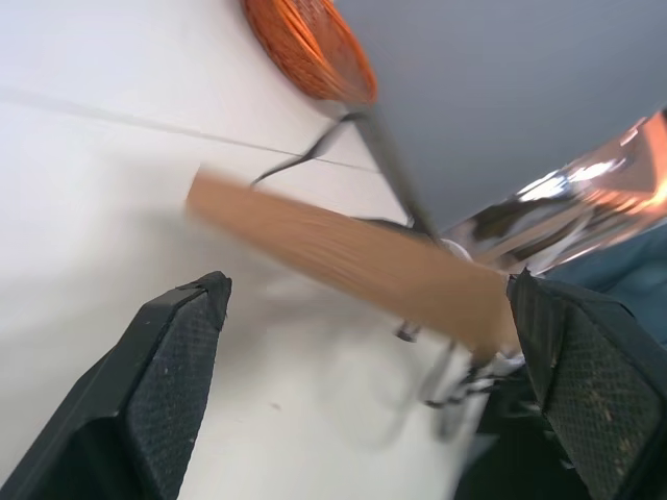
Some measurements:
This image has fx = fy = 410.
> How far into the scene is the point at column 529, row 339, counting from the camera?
Approx. 0.092m
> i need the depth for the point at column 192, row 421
Approx. 0.080m
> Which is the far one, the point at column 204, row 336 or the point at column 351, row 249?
The point at column 351, row 249
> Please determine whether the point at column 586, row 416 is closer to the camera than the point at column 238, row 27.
Yes
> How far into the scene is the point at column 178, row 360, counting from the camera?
Approx. 0.074m
